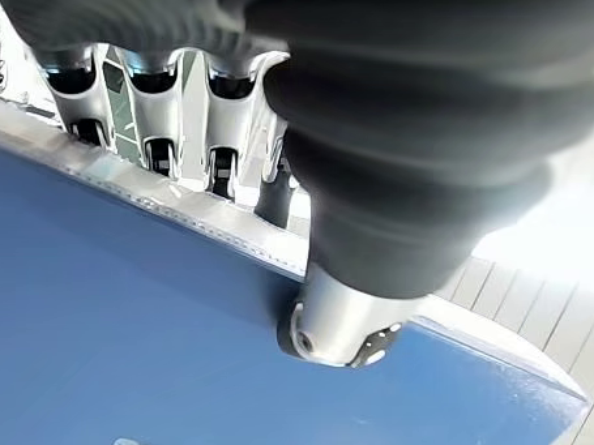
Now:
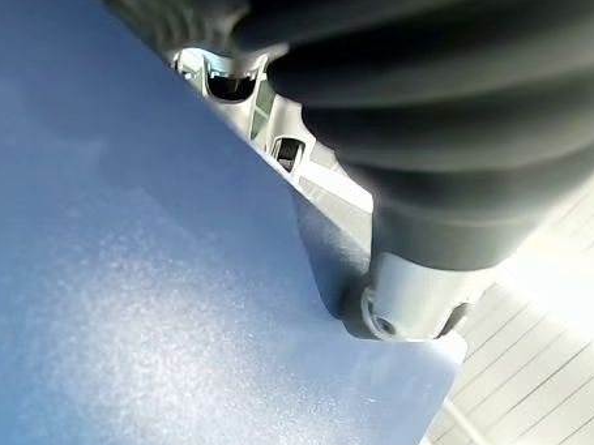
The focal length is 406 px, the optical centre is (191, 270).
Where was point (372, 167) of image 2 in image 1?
on the gripper
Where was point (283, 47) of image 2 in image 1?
on the gripper
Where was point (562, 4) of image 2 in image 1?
on the gripper
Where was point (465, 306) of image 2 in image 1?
on the gripper
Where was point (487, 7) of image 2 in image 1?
on the gripper
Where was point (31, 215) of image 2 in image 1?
out of view
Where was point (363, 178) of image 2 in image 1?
on the gripper
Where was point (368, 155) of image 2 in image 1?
on the gripper
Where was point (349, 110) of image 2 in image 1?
on the gripper
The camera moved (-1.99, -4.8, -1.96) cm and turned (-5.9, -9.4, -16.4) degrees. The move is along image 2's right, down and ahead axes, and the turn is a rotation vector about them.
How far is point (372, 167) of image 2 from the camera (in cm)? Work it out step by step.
Match in image 1: it moves with the camera, so can't triangulate
Estimated depth ≈ 7.2 cm
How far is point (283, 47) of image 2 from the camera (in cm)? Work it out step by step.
Match in image 1: it moves with the camera, so can't triangulate
Estimated depth ≈ 6.8 cm
